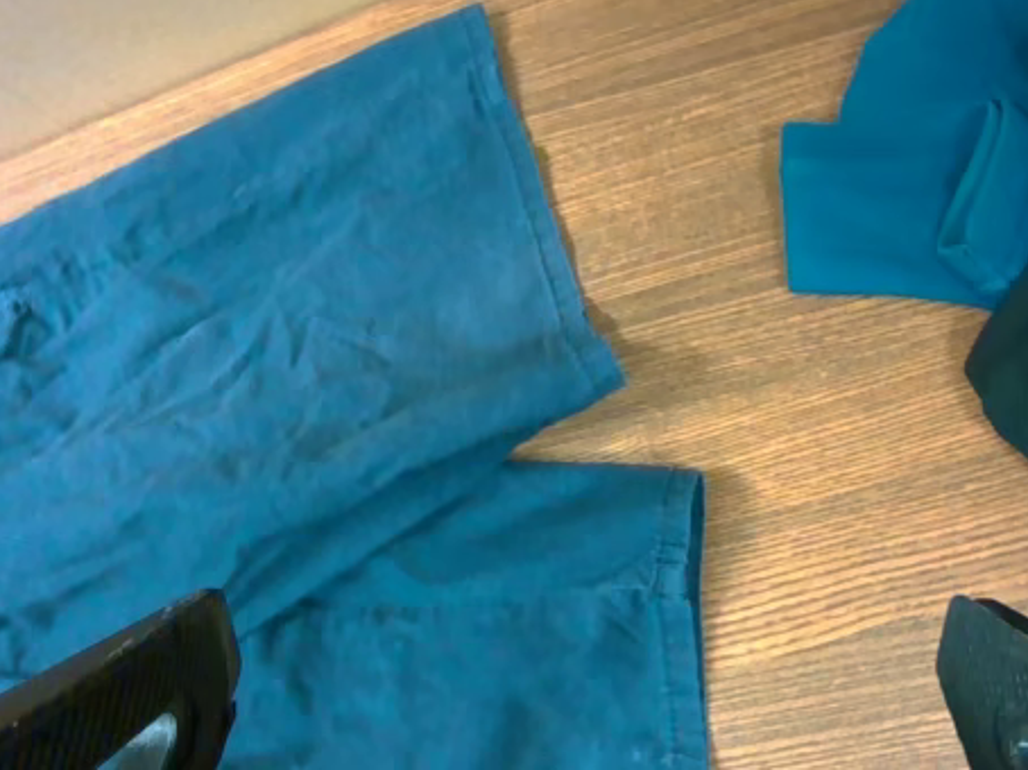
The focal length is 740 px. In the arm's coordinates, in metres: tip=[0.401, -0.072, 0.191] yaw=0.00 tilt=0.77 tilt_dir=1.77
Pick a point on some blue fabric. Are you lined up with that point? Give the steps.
Blue fabric: pixel (920, 182)
Spot straight below the gripper: (704, 615)
Gap right in the picture ≈ 0.096 m
Gap up in the picture ≈ 0.171 m
Picture right, in the arm's axes = (cos(yaw), sin(yaw)) = (cos(0.00), sin(0.00)) = (1.000, 0.000)
Picture up, in the arm's axes = (-sin(yaw), cos(yaw)) = (0.000, 1.000)
Move = gap right · picture right + gap up · picture up = 0.096 · (1.000, 0.000) + 0.171 · (0.000, 1.000) = (0.096, 0.171) m
New position = tip + move = (0.401, -0.072) + (0.096, 0.171) = (0.497, 0.099) m
Length of the move = √(0.096² + 0.171²) = 0.196 m
Lined up (within 0.02 m)? 0.196 ≥ 0.02, so no
